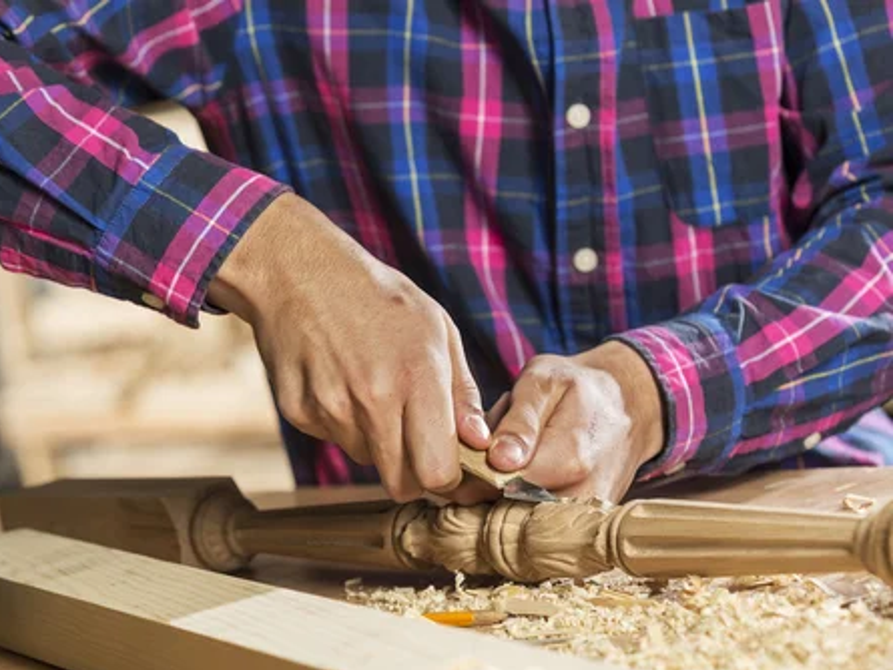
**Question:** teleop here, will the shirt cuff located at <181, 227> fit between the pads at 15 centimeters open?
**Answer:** Yes

